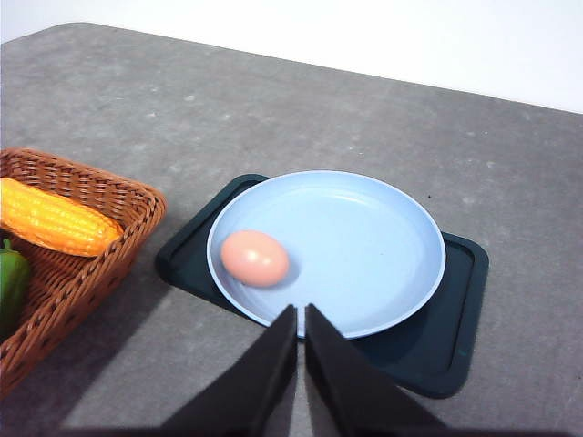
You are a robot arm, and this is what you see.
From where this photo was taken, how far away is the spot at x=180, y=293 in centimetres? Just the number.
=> 34.4
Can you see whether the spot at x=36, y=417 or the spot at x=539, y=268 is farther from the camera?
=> spot at x=539, y=268
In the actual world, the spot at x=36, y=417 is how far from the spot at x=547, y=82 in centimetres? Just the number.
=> 71.1
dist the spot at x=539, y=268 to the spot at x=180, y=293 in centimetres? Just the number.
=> 31.9
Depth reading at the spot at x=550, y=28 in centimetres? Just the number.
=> 56.6
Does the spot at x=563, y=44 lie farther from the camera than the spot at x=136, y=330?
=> Yep
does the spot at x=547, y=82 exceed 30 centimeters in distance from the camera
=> Yep
